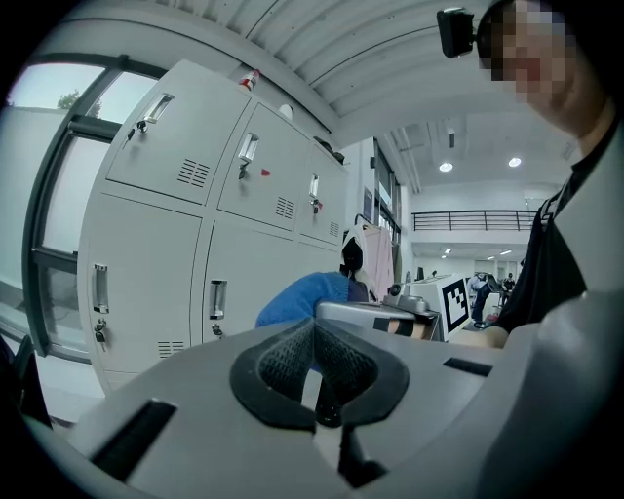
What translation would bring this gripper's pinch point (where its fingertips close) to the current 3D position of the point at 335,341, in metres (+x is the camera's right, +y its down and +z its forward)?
(0.006, 0.003, -0.031)

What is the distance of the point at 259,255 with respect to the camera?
1.404ft

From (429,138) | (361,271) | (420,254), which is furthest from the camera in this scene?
(420,254)

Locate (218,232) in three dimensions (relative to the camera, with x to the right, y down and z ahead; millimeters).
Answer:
(-240, -41, 341)

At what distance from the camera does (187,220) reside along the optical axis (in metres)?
0.285

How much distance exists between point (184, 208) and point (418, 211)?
19.641 feet

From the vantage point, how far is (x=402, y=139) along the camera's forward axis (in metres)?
3.189

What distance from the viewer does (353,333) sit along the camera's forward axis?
0.082m

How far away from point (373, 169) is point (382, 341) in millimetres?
2711

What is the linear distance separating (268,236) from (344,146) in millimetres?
1639

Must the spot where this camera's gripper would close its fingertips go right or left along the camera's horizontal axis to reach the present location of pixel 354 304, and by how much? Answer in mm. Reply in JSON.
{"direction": "right", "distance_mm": 34}

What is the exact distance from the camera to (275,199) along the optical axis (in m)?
0.461

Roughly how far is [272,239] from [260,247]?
0.157 ft

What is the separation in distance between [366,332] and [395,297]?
0.117m

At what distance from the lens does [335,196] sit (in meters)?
0.702

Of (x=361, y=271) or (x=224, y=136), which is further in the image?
(x=361, y=271)

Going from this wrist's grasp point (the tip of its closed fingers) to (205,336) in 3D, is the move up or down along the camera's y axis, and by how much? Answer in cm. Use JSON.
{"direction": "down", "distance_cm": 18.0}

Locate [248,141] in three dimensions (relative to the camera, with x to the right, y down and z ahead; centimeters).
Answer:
(-19.8, -33.1, 37.6)

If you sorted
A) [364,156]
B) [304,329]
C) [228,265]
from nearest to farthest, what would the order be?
[304,329], [228,265], [364,156]

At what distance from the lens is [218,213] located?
34.0 centimetres

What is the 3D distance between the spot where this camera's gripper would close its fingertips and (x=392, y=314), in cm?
7.4

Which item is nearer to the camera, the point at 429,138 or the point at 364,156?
the point at 364,156

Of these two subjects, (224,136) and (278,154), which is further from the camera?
(278,154)

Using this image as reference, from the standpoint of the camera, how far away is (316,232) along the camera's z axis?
605mm

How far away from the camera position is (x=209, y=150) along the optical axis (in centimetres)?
30.1

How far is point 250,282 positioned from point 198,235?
190 mm

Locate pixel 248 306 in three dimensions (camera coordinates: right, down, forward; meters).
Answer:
(-0.189, 0.172, 0.399)
